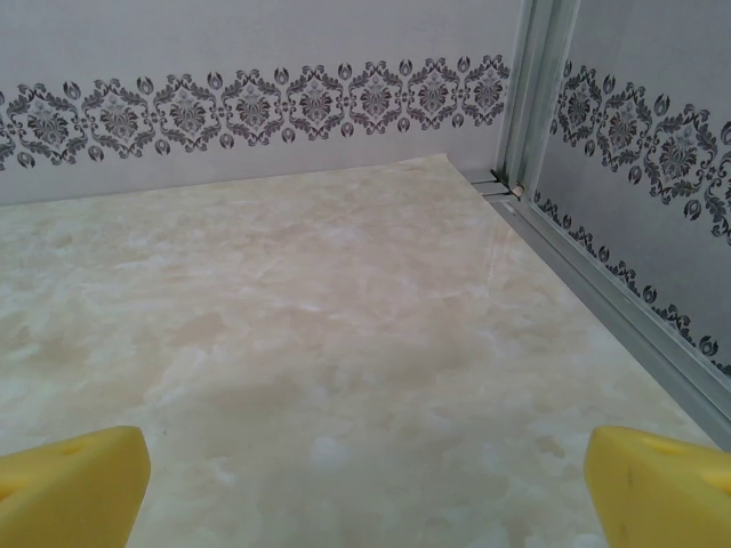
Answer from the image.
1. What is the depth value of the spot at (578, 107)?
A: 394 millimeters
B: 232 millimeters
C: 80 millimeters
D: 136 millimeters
A
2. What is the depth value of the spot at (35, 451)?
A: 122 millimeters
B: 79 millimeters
B
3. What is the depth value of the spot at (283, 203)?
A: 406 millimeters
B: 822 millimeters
A
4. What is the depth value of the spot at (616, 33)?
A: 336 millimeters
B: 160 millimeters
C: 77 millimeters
A
